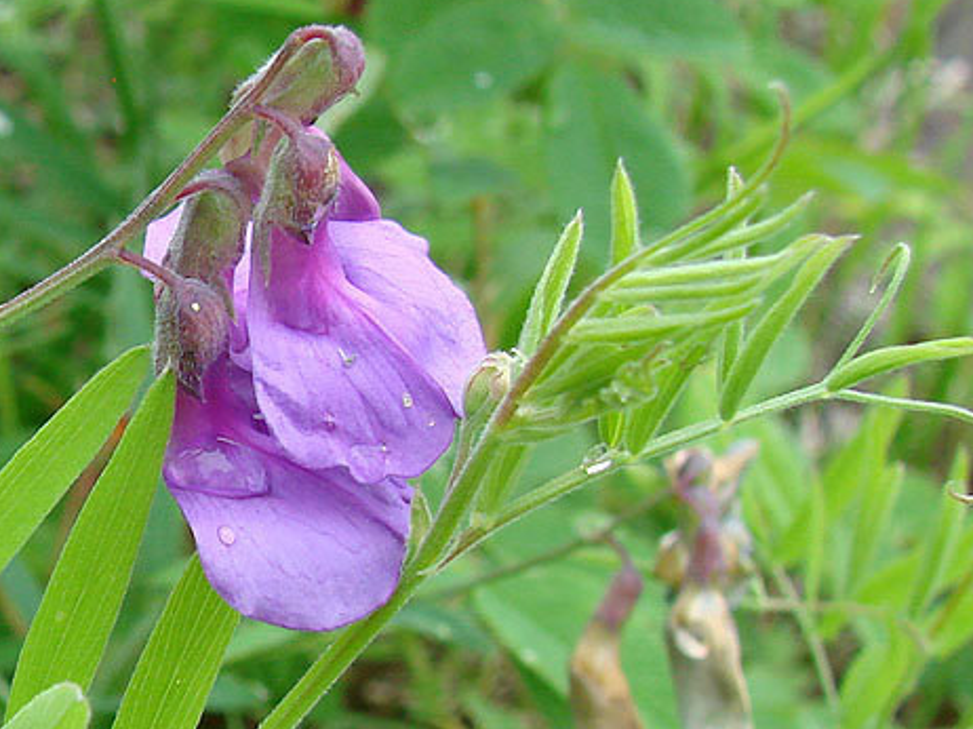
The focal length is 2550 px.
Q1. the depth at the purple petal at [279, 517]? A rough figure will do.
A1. about 12 centimeters

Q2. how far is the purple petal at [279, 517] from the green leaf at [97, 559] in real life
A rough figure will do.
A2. about 1 centimeter

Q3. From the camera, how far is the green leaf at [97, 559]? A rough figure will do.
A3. about 13 centimeters

